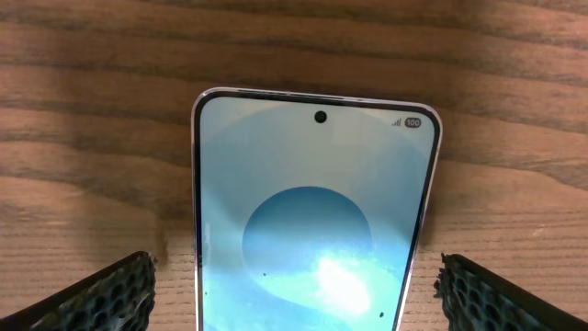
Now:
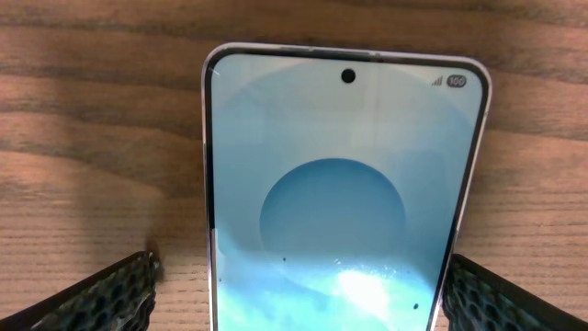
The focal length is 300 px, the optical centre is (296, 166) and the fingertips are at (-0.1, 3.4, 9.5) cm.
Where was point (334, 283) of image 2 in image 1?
[309, 295]
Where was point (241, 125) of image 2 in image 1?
[226, 157]
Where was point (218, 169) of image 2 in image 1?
[205, 195]
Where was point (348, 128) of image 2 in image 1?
[320, 160]
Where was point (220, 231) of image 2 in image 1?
[207, 250]
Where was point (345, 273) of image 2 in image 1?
[319, 286]
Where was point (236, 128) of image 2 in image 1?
[222, 160]
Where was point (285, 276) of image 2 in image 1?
[265, 289]
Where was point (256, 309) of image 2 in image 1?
[239, 320]
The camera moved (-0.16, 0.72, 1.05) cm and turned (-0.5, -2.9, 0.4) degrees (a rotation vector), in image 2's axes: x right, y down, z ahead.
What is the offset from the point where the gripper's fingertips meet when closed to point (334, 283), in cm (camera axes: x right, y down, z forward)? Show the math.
In image 1: (309, 295)
Lens distortion: small
Corrected for the turn = (309, 295) rotated by (0.5, 2.9, -0.4) degrees = (325, 292)
Parallax in x = 325 − 334 = -9 px, too small to triangulate
Depth by eye ≈ 8.8 cm
Right of the camera = (x − centre x) × depth / focal length = (334 − 296) × 8.8 / 300 = 1.1 cm
Down from the camera = (y − centre y) × depth / focal length = (283 − 166) × 8.8 / 300 = 3.4 cm
Offset = (right, down, depth) − fingertips = (1.1, 3.4, 8.8) − (-0.1, 3.4, 9.5) = (1.2, 0.0, -0.7) cm
Would the fingertips close on that exact spot? yes
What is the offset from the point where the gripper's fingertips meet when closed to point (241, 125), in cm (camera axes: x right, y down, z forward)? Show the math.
In image 1: (226, 157)
Lens distortion: small
Corrected for the turn = (226, 157) rotated by (0.5, 2.9, -0.4) degrees = (242, 155)
Parallax in y = 155 − 125 = 30 px
Pixels from centre = 155 − 166 = -11 px
Depth = (focal length × move down − pixels from centre × move ahead) / parallax = (300 × 0.72 − (-11) × 1.05) / 30 = (216 − (-11.55)) / 30 = 227.55 / 30 = 7.6 cm
Right of the camera = (x − centre x) × depth / focal length = (241 − 296) × 7.6 / 300 = -1.4 cm
Down from the camera = (y − centre y) × depth / focal length = (125 − 166) × 7.6 / 300 = -1.0 cm
Offset = (right, down, depth) − fingertips = (-1.4, -1.0, 7.6) − (-0.1, 3.4, 9.5) = (-1.3, -4.4, -1.9) cm
Would the fingertips close on that exact spot? no
